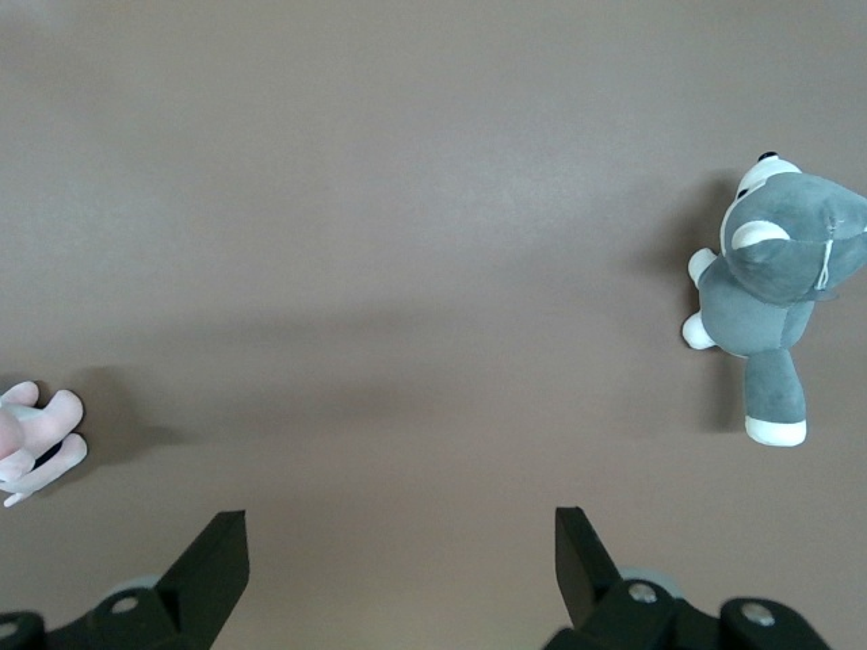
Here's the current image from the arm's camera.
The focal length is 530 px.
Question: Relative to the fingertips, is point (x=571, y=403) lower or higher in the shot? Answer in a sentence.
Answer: In the shot, point (x=571, y=403) appears higher than the fingertips.

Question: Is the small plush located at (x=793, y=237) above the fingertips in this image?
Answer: Yes.

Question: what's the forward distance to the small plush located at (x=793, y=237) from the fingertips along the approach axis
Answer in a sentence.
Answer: The forward offset of the small plush located at (x=793, y=237) from the gripper's fingertips along the approach axis is 27.8 centimeters.

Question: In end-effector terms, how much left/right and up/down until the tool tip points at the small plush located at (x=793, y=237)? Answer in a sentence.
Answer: Lining up the fingers on the small plush located at (x=793, y=237) means moving them 30.9 centimeters right and 10.2 centimeters up.

